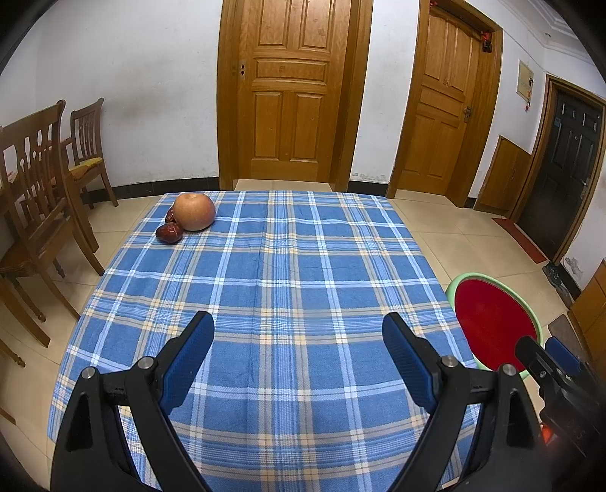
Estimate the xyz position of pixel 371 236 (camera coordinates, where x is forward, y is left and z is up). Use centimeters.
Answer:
(39.9, -12.6, 2.5)

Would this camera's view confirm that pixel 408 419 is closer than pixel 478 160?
Yes

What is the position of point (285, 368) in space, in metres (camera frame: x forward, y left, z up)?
(0.216, 0.015, -0.120)

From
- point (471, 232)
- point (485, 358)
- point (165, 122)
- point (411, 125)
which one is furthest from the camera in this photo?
point (471, 232)

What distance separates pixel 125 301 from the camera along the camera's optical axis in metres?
0.249

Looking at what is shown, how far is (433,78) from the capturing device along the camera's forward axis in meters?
1.295

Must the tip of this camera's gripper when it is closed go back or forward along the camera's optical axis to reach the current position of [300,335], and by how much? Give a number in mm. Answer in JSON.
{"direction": "forward", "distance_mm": 118}

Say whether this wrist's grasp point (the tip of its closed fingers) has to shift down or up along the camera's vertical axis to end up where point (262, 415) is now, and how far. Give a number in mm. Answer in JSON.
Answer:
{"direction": "down", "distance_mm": 118}

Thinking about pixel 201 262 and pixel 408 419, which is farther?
pixel 201 262

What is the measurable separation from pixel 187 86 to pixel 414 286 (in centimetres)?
164.2

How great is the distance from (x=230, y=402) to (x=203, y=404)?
28mm

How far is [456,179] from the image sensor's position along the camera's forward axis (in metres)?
1.882

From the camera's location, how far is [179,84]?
42.60 inches

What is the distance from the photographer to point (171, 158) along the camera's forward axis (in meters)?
1.417

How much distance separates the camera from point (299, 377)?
0.685ft

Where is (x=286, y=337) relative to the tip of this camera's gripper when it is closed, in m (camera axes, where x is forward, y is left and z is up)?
(0.114, 0.015, -0.061)

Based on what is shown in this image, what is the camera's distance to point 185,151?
1.411 meters

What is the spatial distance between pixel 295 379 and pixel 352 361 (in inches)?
2.51

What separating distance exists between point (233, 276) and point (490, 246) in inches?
78.97

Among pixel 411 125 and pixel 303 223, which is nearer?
pixel 303 223

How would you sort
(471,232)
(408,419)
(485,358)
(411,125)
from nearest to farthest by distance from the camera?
1. (408,419)
2. (485,358)
3. (411,125)
4. (471,232)

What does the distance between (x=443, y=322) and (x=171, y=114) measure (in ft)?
5.763

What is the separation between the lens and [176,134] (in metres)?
1.311

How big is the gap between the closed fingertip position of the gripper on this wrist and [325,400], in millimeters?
128

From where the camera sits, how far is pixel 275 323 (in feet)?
0.844

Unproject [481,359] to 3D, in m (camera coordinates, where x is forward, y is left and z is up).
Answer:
(0.251, -0.282, -0.170)

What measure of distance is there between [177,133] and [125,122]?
0.463m
